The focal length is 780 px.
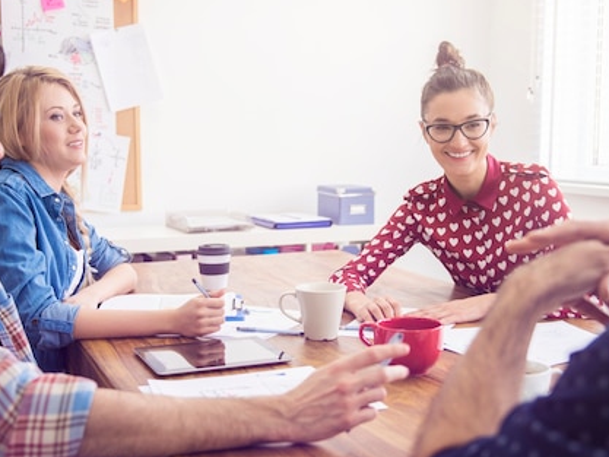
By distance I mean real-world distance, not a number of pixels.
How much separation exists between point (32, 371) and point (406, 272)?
1.39m

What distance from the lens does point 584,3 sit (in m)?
3.58

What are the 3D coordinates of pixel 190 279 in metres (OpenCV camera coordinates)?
(-0.32, 0.14, 2.18)

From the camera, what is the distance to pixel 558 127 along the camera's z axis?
3696 mm

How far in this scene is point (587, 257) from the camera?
81cm

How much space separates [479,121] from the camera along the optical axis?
6.89ft

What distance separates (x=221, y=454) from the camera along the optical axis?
0.98 metres

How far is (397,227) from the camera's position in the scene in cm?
220

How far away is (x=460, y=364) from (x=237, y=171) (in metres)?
2.98

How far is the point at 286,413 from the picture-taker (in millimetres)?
1003

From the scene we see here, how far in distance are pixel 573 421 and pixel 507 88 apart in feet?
11.7

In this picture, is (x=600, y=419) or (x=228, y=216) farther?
(x=228, y=216)

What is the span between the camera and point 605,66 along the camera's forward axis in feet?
11.4

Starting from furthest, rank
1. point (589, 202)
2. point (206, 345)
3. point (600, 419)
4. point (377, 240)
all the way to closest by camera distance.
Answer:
point (589, 202) > point (377, 240) > point (206, 345) > point (600, 419)

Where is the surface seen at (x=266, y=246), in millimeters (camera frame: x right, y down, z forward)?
(-161, 75, 3336)

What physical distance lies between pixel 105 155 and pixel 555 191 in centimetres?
208

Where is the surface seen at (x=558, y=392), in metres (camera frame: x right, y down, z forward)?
(0.20, 0.13, 0.61)

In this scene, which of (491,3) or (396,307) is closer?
(396,307)

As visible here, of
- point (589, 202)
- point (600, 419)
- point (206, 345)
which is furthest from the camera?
point (589, 202)

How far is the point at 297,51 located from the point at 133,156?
3.06 ft

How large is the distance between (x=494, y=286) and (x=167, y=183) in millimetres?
1927

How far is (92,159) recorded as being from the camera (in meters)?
3.42
